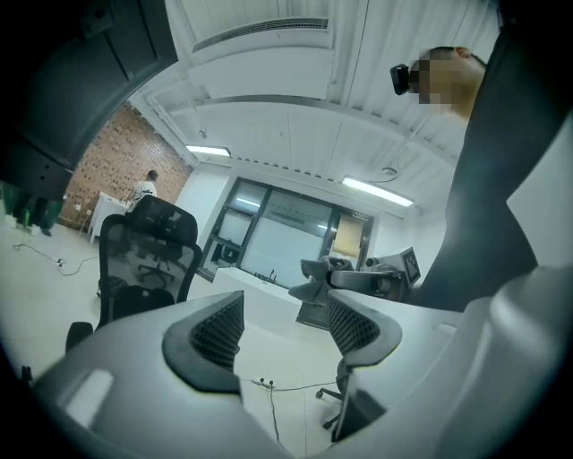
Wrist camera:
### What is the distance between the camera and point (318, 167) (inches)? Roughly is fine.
Its depth is about 102 in.

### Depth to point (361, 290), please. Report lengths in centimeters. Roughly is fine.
Point (361, 290) sits about 17 cm away.

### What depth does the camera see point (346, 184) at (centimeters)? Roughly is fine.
Roughly 199 cm from the viewpoint.

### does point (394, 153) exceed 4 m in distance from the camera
no

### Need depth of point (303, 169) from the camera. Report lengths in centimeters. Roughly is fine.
Somewhere near 284 cm.

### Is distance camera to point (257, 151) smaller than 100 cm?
no

